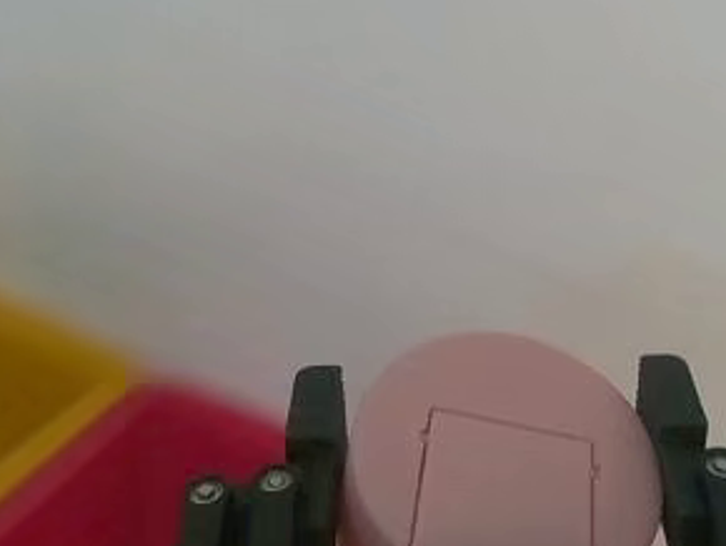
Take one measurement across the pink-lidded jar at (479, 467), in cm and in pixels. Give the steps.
Physical size ≈ 4.4 cm
Opposite edges: (351, 467), (657, 467)
Apparent size = 657 - 351 = 306 px
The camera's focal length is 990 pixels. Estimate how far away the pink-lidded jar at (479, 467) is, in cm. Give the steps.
Distance from the camera = focal length * physical size / apparent size = 990 * 4.4 / 306 = 14.2 cm
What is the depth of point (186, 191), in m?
0.34
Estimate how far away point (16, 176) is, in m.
0.38
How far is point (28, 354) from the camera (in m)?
0.37
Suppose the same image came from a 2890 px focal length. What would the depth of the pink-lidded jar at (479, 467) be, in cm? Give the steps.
Distance from the camera = focal length * physical size / apparent size = 2890 * 4.4 / 306 = 41.6 cm
